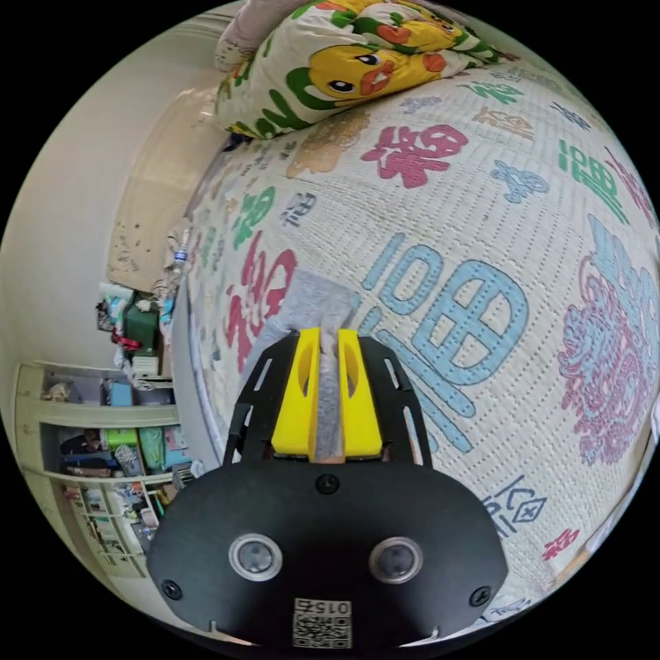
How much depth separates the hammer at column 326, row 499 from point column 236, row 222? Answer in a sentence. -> I'd need a view that shows the hammer, and this one doesn't.
